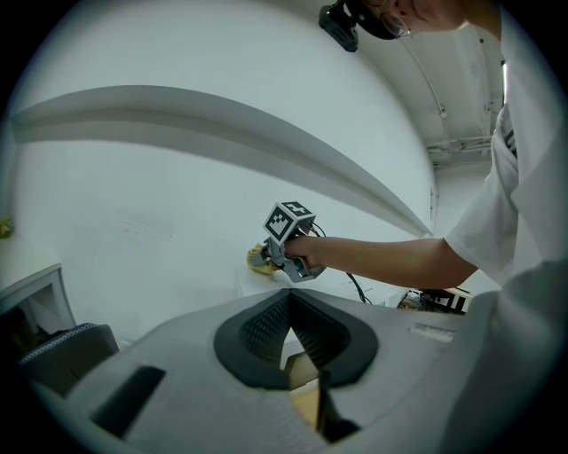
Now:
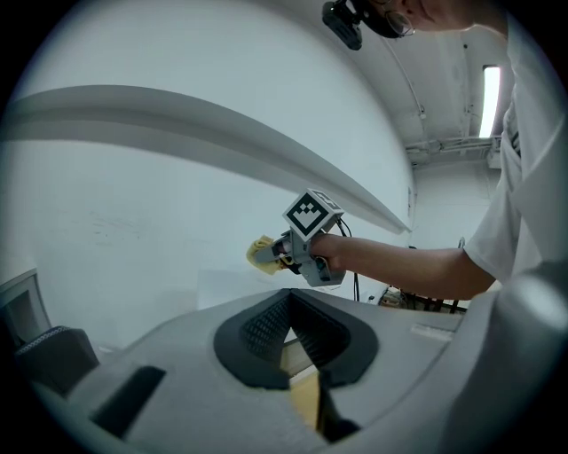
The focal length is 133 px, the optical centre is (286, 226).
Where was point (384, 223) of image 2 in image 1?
[406, 226]
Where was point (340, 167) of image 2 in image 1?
[367, 168]
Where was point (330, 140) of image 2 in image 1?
[357, 142]
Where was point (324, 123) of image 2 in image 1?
[350, 125]
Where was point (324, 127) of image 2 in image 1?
[351, 129]
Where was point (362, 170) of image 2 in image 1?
[387, 172]
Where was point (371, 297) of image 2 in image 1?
[390, 301]
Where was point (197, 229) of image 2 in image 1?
[229, 229]
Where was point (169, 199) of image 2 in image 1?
[201, 200]
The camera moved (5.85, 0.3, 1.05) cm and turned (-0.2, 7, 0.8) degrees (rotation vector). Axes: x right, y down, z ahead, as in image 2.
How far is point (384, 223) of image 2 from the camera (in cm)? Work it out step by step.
Same point in image 1: (406, 226)
Lens distortion: too large to triangulate
Estimated depth ≈ 152.2 cm
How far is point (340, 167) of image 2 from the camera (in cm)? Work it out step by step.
Same point in image 1: (367, 168)
Lens distortion: too large to triangulate
Estimated depth ≈ 65.7 cm
